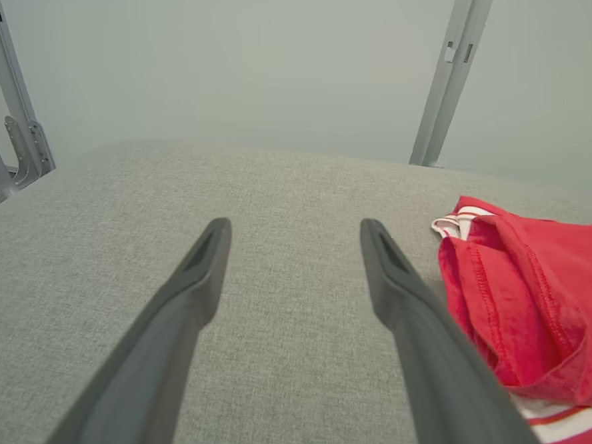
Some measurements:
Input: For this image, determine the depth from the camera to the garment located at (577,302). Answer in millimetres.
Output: That's 196 millimetres.
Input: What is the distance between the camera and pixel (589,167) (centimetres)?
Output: Depth: 74.0 centimetres.
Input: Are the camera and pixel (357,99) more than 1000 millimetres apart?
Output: no
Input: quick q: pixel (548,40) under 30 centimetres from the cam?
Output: no
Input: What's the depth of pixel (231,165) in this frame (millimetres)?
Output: Pixel (231,165) sits about 411 millimetres away.
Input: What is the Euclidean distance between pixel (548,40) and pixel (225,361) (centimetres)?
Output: 80.2 centimetres
